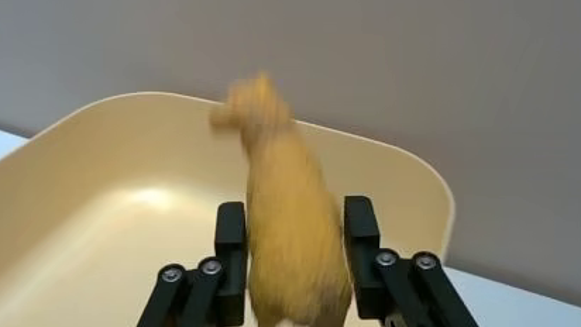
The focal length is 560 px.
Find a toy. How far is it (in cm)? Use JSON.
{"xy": [301, 285], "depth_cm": 15.1}
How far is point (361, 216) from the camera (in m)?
0.17
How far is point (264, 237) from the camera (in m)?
0.16
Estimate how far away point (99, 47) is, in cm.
40.2
